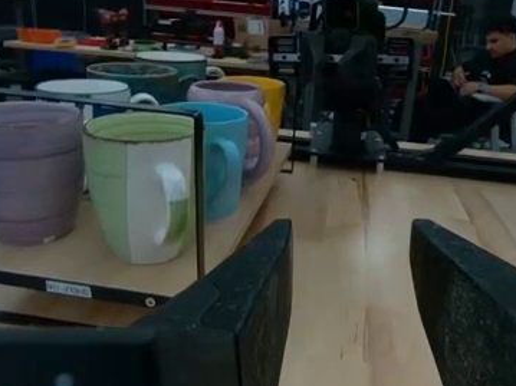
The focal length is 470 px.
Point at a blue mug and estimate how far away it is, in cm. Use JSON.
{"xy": [217, 154], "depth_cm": 39.5}
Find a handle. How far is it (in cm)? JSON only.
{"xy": [176, 190], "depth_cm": 31.7}
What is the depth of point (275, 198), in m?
0.608
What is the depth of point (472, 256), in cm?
8.5
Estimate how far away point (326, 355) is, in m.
0.347
